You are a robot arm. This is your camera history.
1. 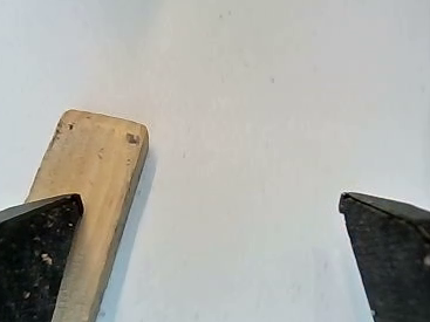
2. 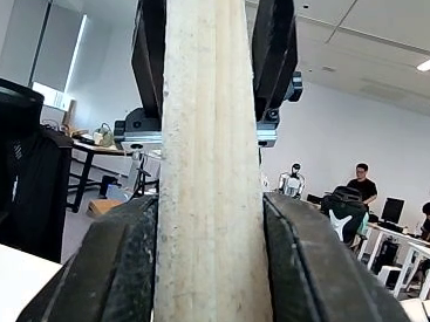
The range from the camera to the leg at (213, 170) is 0.094 m.
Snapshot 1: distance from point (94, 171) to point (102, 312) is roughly 0.038 m
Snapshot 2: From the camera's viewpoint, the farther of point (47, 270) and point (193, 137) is point (47, 270).
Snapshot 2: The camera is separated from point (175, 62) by 0.112 m.
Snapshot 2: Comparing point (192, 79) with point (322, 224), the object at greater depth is point (192, 79).
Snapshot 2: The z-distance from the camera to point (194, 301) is 0.078 m.
